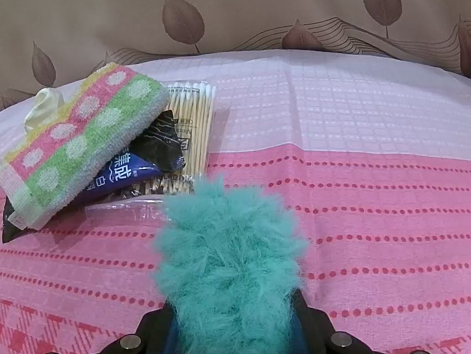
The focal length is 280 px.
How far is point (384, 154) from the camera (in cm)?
17.7
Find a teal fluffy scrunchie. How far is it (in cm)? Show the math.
Location: (230, 247)
Edges: (166, 296), (290, 304)
Size in the image = sqrt((290 - 166)**2 + (304 - 296)**2) = 124 px
Physical size ~ 4.5 cm
Depth = focal length * physical size / size in the image = 280 * 4.5 / 124 = 10.2 cm
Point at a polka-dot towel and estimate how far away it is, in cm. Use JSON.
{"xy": [116, 103], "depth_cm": 15.8}
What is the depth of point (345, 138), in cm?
19.2
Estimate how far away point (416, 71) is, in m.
0.264
